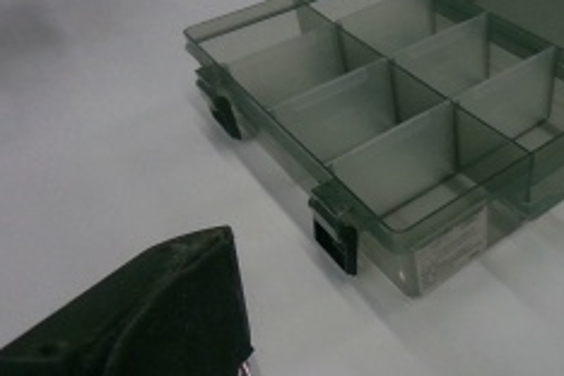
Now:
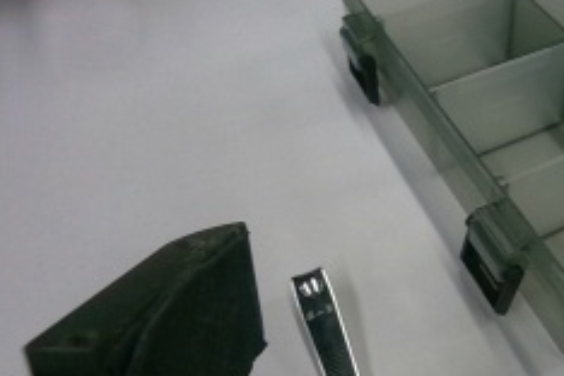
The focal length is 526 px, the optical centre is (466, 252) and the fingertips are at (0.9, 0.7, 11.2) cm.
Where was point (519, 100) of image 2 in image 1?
[352, 112]
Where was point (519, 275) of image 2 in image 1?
[353, 235]
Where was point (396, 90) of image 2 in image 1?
[254, 125]
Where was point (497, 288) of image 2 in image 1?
[342, 251]
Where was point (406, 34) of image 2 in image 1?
[251, 75]
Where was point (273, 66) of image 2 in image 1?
[145, 124]
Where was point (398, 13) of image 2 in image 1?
[241, 59]
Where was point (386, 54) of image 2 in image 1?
[236, 93]
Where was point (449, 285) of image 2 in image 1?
[310, 264]
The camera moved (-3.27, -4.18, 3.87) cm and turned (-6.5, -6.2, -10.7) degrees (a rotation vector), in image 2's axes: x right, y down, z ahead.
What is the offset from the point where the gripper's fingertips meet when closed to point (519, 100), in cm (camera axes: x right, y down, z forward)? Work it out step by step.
Same point in image 1: (352, 112)
Lens distortion: small
Corrected for the turn = (352, 112) rotated by (6.5, 6.2, 10.7) degrees = (441, 35)
Disparity in x = 441 - 519 = -78 px
Pixels from centre = 441 - 466 = -25 px
Depth = (focal length · move right - pixels from centre · move ahead) / disparity = (526 · (-3.27) - (-25) · 3.87) / (-78) = (-1720.02 - (-96.75)) / (-78) = -1623.27 / (-78) = 20.8 cm
Right of the camera = (x - centre x) · depth / focal length = (519 - 466) · 20.8 / 526 = 2.1 cm
Down from the camera = (y - centre y) · depth / focal length = (100 - 252) · 20.8 / 526 = -6.0 cm
From the fingertips = (right, down, depth) - fingertips = (2.1, -6.0, 20.8) - (0.9, 0.7, 11.2) = (1.2, -6.7, 9.6) cm
Between the fingers? no
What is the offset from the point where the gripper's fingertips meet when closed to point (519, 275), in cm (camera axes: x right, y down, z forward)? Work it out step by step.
Same point in image 1: (353, 235)
Lens distortion: small
Corrected for the turn = (353, 235) rotated by (6.5, 6.2, 10.7) degrees = (421, 160)
Disparity in y = 160 - 275 = -115 px
Pixels from centre = 160 - 252 = -92 px
Depth = (focal length · move down - pixels from centre · move ahead) / disparity = (526 · (-4.18) - (-92) · 3.87) / (-115) = (-2198.68 - (-356.04)) / (-115) = -1842.64 / (-115) = 16.0 cm
Right of the camera = (x - centre x) · depth / focal length = (519 - 466) · 16.0 / 526 = 1.6 cm
Down from the camera = (y - centre y) · depth / focal length = (275 - 252) · 16.0 / 526 = 0.7 cm
From the fingertips = (right, down, depth) - fingertips = (1.6, 0.7, 16.0) - (0.9, 0.7, 11.2) = (0.7, 0.0, 4.8) cm
Between the fingers? no
